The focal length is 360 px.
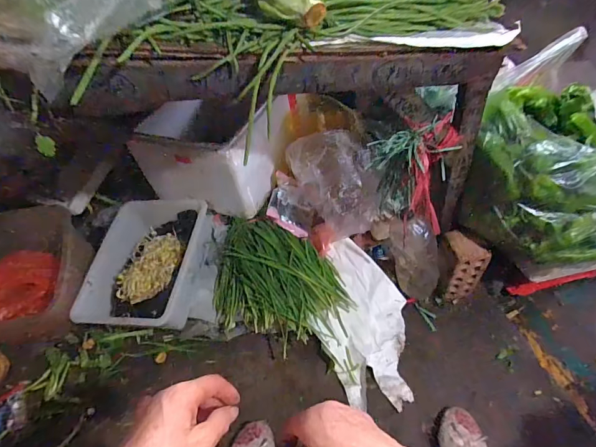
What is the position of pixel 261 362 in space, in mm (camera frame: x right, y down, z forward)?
(-78, 305, 801)

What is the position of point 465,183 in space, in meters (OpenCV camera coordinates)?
(0.354, -0.083, 0.750)

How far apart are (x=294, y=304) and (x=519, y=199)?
1.634 feet

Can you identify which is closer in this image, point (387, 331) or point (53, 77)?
point (53, 77)

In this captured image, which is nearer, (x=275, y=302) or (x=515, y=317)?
(x=275, y=302)

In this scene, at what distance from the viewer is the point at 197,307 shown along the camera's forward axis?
85.8 cm

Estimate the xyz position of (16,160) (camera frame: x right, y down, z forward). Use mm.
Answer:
(-651, -145, 878)

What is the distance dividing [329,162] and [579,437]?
74.6 centimetres

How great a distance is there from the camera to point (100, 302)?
0.849 m

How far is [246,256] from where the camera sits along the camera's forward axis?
0.843 metres

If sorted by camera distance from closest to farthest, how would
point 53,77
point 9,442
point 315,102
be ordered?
point 53,77 < point 9,442 < point 315,102

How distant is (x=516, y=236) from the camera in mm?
710

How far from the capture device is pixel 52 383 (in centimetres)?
80.0

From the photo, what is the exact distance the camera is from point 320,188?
2.724ft

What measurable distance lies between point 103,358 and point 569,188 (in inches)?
39.56

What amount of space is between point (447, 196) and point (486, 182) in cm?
8.5

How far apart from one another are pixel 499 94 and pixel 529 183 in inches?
7.73

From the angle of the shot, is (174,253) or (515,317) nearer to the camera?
(174,253)

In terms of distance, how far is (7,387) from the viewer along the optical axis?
0.792 meters

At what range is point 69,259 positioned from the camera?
3.183 ft

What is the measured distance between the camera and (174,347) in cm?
85.8

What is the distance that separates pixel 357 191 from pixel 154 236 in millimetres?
538

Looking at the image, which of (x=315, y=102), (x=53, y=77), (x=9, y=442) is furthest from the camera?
(x=315, y=102)
